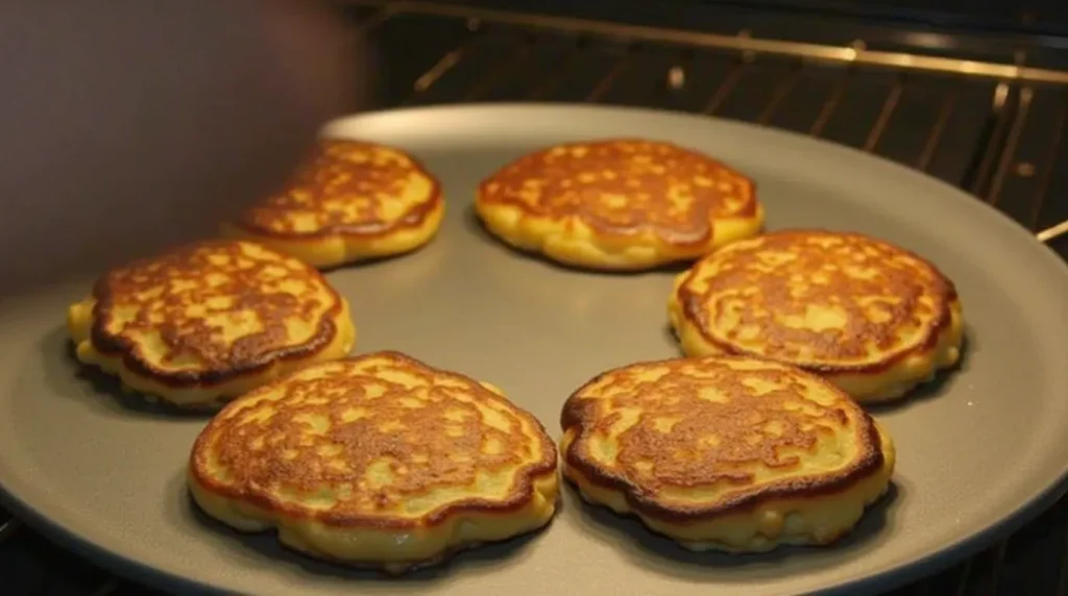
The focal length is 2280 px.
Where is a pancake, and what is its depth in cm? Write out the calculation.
Pixel: (377, 464)
Opposite edges: (191, 457), (557, 470)
Size in the image = sqrt((557 - 191)^2 + (470 - 457)^2) = 366 px
Physical size ≈ 9.3 cm
Depth = focal length * physical size / size in the image = 2280 * 9.3 / 366 = 57.9 cm
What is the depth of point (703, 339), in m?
0.654
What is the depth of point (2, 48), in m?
0.457
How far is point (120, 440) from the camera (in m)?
0.615
